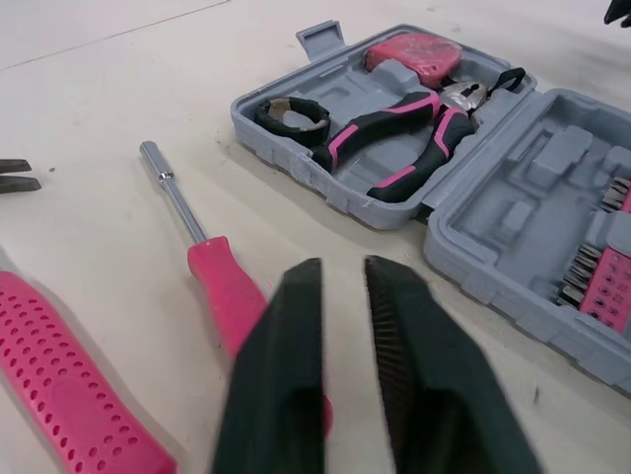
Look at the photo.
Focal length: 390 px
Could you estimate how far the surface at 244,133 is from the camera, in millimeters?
It's about 205 millimeters away.
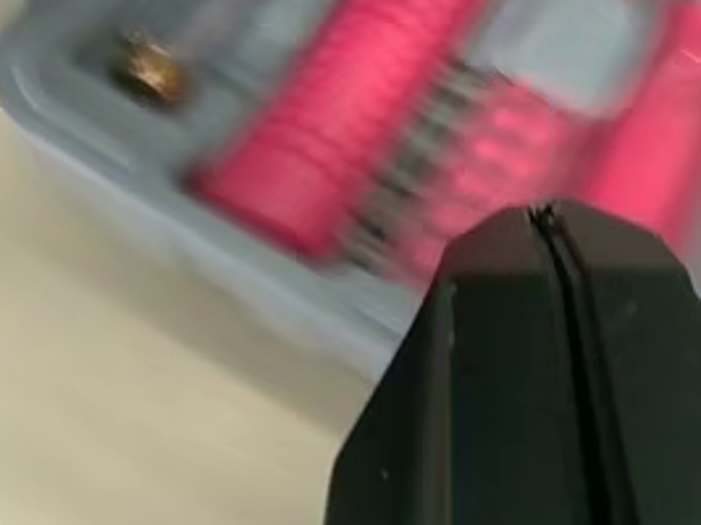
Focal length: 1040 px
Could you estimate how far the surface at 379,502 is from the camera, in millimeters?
It's about 62 millimeters away.
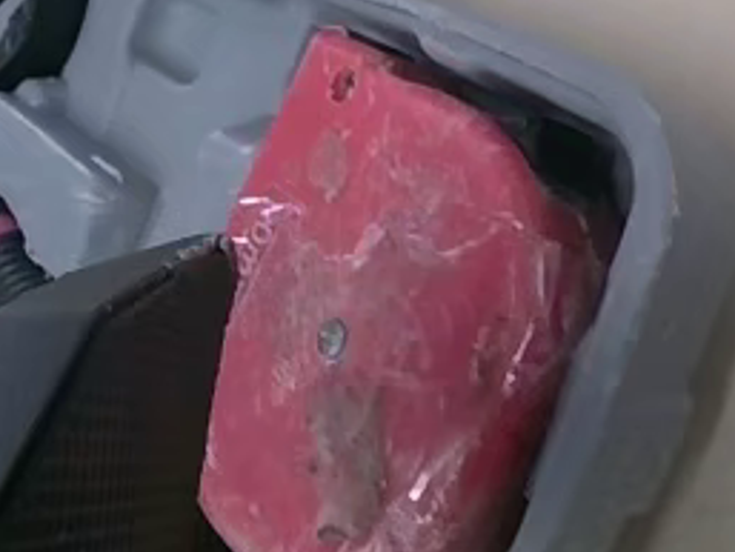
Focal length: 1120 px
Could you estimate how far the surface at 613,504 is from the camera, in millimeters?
It's about 110 millimeters away.
